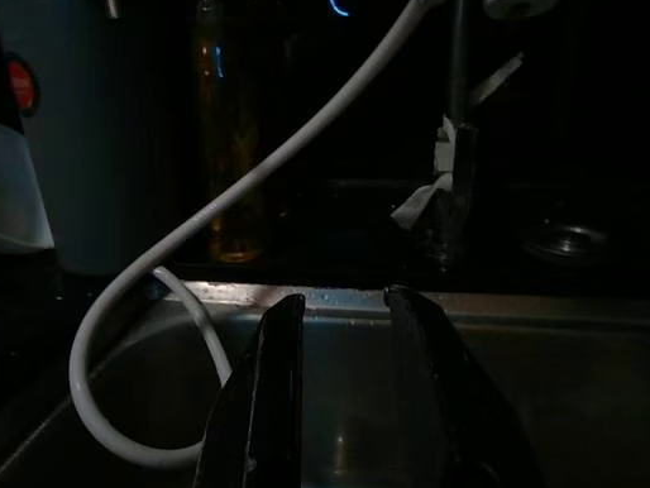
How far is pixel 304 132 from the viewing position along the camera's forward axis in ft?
1.190

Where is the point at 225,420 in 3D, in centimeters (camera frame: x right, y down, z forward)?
(-1.4, 2.4, 7.2)

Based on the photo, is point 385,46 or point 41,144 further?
point 41,144

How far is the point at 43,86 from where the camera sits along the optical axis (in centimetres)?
36.4

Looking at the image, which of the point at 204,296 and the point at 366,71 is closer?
the point at 366,71

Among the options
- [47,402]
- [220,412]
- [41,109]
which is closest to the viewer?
[220,412]

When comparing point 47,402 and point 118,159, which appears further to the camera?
point 118,159

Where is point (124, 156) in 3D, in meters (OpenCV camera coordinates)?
(-0.157, -0.069, 0.398)

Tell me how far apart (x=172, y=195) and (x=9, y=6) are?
0.178m

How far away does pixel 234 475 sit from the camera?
63 mm

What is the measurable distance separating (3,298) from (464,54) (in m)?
0.404

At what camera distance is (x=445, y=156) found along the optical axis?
0.414 m

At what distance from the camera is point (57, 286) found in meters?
0.415

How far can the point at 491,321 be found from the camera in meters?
0.394

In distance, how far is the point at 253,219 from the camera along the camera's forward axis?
18.04 inches

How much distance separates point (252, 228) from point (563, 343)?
0.267 m

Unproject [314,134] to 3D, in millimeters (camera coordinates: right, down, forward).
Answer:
(-7, -78, 364)

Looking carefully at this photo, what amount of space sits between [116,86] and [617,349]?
1.361 ft

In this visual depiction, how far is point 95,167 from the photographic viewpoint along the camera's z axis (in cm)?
39.3

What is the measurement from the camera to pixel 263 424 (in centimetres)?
6.9

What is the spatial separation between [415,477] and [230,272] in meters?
0.383

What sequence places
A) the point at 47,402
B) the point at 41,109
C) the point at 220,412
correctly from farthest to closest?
the point at 41,109 > the point at 47,402 > the point at 220,412

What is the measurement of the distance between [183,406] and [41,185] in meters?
0.213
